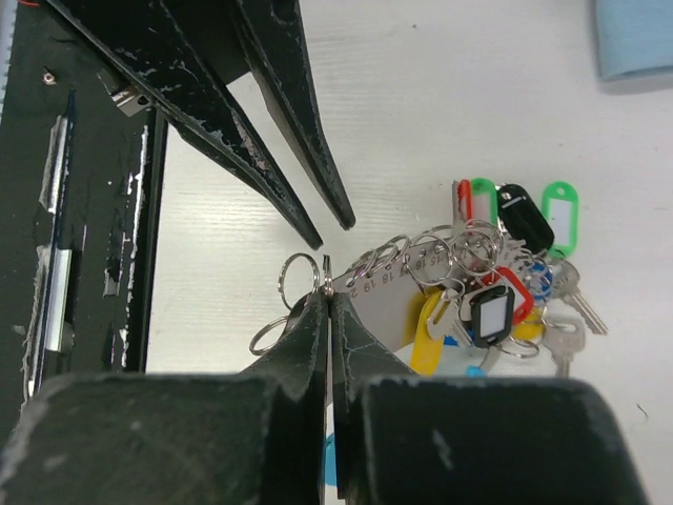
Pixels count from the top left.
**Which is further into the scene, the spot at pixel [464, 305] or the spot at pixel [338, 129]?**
the spot at pixel [338, 129]

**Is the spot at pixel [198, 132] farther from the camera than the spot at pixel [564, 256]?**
no

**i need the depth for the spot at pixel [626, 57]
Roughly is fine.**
0.24 m

